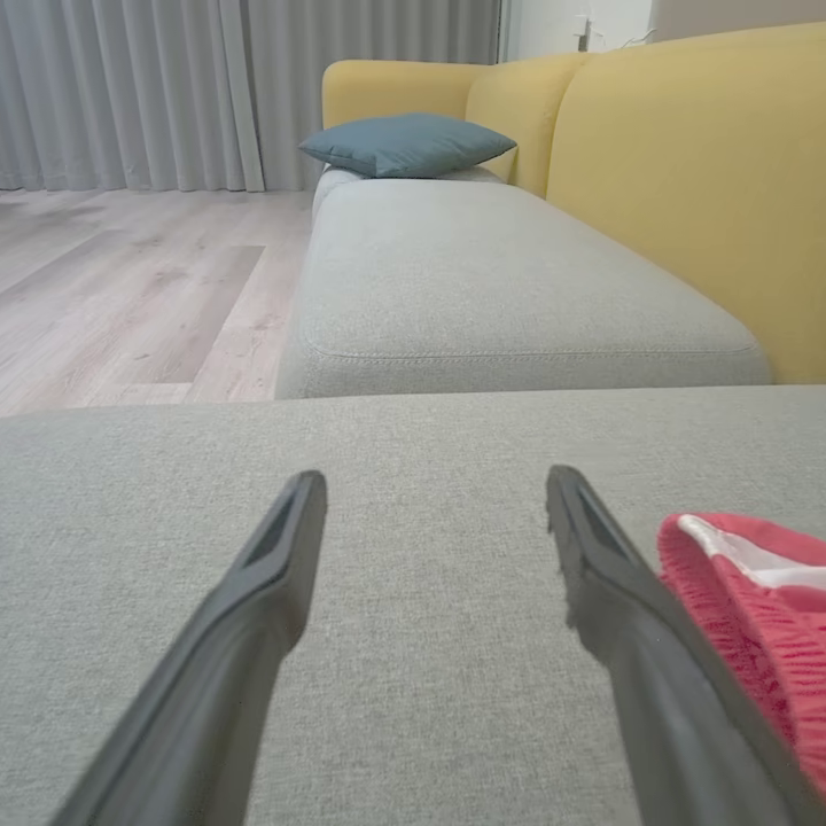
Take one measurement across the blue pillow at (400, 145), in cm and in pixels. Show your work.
True size: about 64.9 cm
Opposite edges: (301, 145), (515, 145)
Apparent size = 515 - 301 = 214 px
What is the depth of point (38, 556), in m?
0.26
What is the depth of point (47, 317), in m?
1.51
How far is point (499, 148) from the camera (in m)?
1.64
